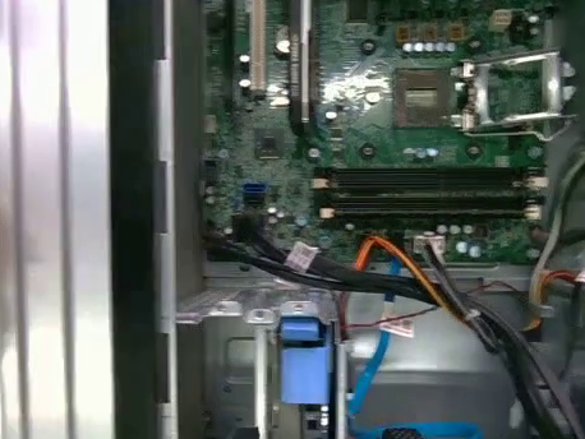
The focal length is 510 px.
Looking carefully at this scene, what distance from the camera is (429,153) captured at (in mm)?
361

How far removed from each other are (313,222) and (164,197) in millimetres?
162

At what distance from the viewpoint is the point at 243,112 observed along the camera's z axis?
37.6 cm

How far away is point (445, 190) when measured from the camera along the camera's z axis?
359 millimetres

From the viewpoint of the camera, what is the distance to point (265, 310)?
9.08 inches

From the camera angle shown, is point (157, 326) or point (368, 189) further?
point (368, 189)

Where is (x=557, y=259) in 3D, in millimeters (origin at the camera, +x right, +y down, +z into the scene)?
(191, 29, 363)

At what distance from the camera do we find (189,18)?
34.1 cm

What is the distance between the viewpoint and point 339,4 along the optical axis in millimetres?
375

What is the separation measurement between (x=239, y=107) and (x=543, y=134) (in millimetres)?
214

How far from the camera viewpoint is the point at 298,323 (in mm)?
230

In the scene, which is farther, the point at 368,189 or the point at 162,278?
the point at 368,189

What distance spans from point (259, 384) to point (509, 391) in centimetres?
23.5

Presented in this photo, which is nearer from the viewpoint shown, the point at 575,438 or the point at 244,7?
the point at 575,438

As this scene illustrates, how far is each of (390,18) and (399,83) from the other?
47mm

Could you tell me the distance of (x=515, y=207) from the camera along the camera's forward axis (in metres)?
0.35

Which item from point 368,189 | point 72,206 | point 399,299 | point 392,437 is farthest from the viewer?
point 72,206

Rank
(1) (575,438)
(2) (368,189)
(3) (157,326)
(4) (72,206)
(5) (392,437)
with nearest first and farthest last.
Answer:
(5) (392,437) → (3) (157,326) → (1) (575,438) → (2) (368,189) → (4) (72,206)

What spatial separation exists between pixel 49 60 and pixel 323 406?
34.3 centimetres

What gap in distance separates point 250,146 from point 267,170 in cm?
2.2

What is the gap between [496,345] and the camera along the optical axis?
302mm

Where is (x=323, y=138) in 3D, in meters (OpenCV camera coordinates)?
(0.023, -0.058, 0.373)

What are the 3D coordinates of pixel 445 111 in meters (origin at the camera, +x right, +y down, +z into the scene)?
(0.108, -0.076, 0.365)
